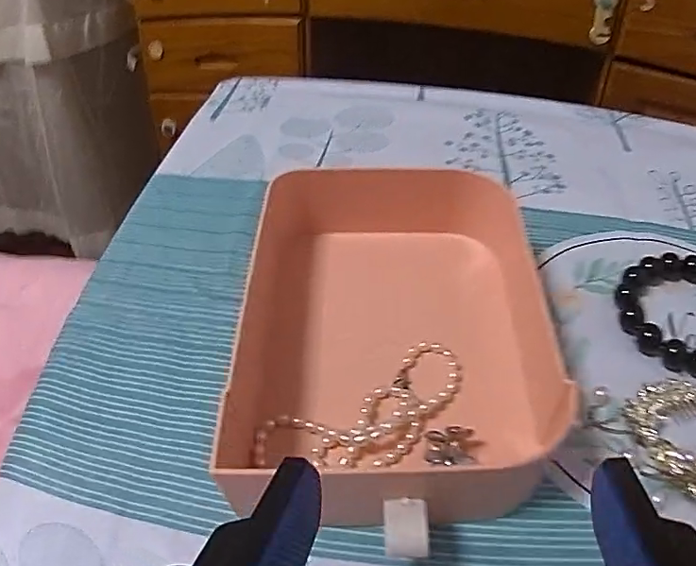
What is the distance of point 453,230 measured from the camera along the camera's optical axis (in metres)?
0.332

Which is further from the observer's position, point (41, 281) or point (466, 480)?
point (41, 281)

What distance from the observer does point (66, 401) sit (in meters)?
0.266

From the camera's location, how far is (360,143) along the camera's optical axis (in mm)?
412

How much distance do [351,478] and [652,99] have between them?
90.0 cm

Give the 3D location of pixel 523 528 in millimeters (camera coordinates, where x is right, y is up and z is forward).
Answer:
(68, -100, 212)

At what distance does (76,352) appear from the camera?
287 mm

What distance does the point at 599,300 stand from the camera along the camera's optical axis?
0.975 feet

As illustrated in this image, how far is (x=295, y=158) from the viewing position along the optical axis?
0.401 m

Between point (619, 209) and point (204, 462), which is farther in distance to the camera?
point (619, 209)

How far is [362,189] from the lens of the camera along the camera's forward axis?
317mm

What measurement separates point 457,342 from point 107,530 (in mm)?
188

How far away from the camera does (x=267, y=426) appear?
0.248 meters

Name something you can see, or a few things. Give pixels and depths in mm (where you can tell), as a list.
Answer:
- pink tray (379, 208): 326 mm
- dark flower pendant (452, 447): 237 mm
- pearl necklace (379, 420)
- black bead bracelet (685, 314)

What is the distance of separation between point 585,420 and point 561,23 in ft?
2.482

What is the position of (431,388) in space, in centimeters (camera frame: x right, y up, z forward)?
(3.8, -4.8, 26.1)

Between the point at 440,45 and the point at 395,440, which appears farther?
the point at 440,45

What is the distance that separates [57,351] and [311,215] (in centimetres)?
16.3
